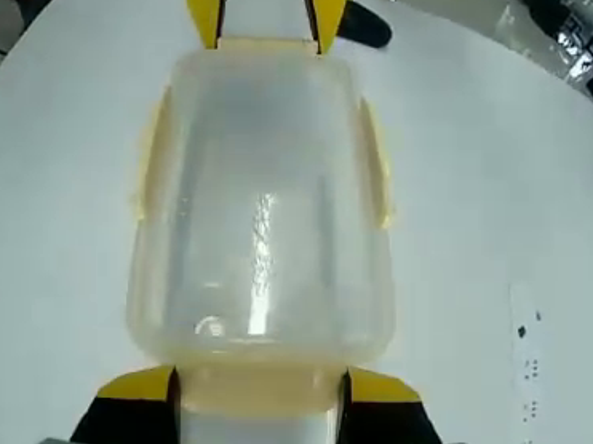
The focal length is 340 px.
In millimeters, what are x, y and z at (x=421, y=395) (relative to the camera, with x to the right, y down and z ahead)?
(99, 132, 221)

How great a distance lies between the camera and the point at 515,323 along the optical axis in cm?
26.3

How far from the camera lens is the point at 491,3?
2.427 metres

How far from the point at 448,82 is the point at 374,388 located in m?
0.405

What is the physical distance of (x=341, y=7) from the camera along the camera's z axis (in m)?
0.165

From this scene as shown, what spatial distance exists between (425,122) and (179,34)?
28.8 cm

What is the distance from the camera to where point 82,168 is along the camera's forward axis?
0.233 meters

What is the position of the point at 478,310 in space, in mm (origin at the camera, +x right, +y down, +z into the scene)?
(163, 79, 260)

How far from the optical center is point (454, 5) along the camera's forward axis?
2.105 metres

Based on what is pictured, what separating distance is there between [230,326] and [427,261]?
17.2cm

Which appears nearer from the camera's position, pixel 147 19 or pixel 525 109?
pixel 147 19

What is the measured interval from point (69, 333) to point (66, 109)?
0.679 ft

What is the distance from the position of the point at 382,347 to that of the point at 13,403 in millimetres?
274

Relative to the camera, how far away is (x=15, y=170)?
0.710 feet

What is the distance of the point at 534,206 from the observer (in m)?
0.330

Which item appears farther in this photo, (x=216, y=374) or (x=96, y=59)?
(x=96, y=59)

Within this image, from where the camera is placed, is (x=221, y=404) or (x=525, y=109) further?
(x=525, y=109)

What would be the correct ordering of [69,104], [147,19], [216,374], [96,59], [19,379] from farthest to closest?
[147,19]
[96,59]
[69,104]
[19,379]
[216,374]

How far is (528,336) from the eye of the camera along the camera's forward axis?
0.856 ft

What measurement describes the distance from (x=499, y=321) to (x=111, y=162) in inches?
14.46

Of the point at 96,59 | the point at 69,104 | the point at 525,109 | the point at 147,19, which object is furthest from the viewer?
the point at 525,109

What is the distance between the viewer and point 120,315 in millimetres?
200

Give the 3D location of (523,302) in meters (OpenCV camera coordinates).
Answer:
(0.229, 0.082, 0.274)
